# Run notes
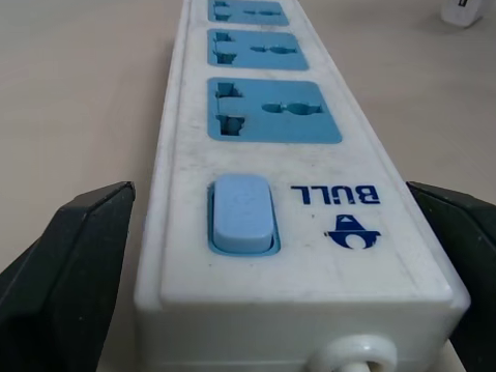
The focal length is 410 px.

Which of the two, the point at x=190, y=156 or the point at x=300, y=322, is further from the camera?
the point at x=190, y=156

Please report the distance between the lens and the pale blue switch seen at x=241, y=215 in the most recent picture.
7.6 centimeters

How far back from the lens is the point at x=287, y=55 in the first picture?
14.3 centimeters

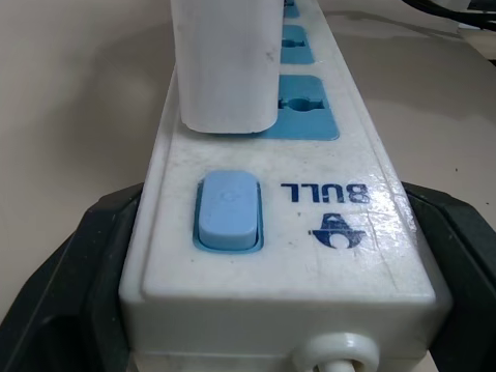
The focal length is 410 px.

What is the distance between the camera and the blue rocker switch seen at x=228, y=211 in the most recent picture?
7.7 centimeters

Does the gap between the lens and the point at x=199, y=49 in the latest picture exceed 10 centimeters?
nope

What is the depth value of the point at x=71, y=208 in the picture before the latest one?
7.6 centimeters

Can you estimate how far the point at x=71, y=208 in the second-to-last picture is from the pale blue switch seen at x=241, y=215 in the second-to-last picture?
3.2 centimeters

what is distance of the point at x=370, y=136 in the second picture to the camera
10.2 centimeters

